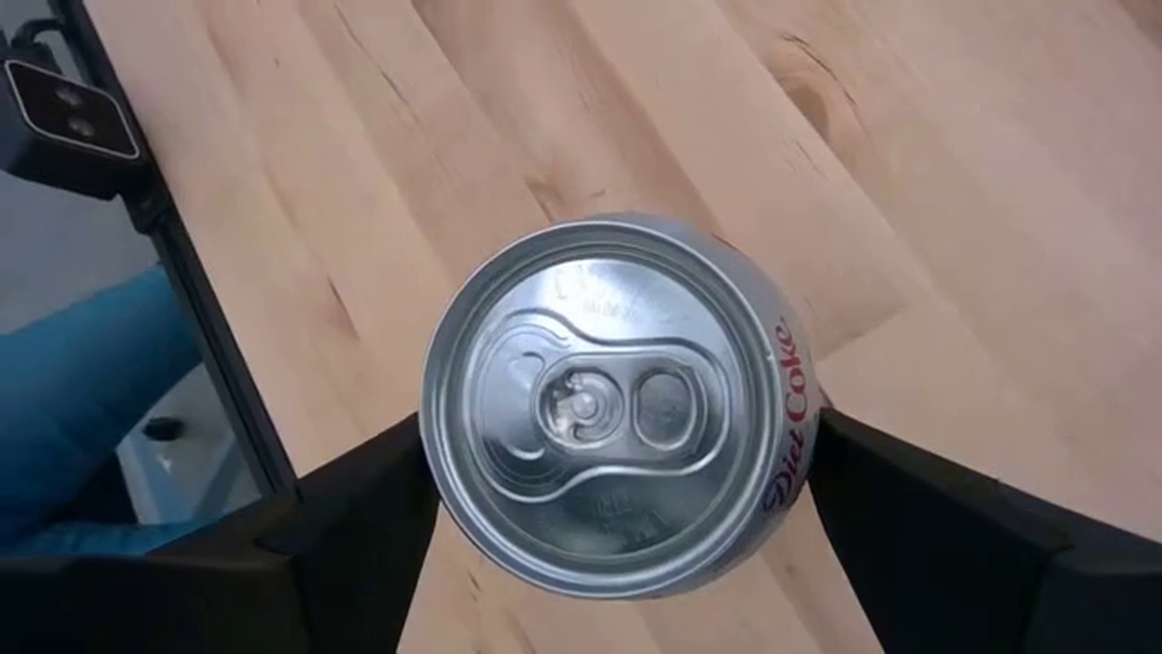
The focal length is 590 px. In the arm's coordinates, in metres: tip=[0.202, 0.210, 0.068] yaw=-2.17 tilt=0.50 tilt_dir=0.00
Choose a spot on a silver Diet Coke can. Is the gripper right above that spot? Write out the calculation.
Silver Diet Coke can: at (618, 409)
Spot straight below the gripper: (633, 429)
Error right in the image: about 0.003 m
Error up in the image: about 0.006 m
Image right, in the arm's axes = (cos(yaw), sin(yaw)) = (cos(-2.17), sin(-2.17)) = (-0.564, -0.826)
Image up, in the arm's axes = (-sin(yaw), cos(yaw)) = (0.826, -0.564)
Move = error right * image right + error up * image up = 0.003 * (-0.564, -0.826) + 0.006 * (0.826, -0.564) = (0.003, -0.006) m
New position = tip + move = (0.202, 0.210) + (0.003, -0.006) = (0.205, 0.204) m
Length of the move = sqrt(0.003^2 + (-0.006)^2) = 0.007 m
Lined up (within 0.02 m)? 0.007 < 0.02, so yes
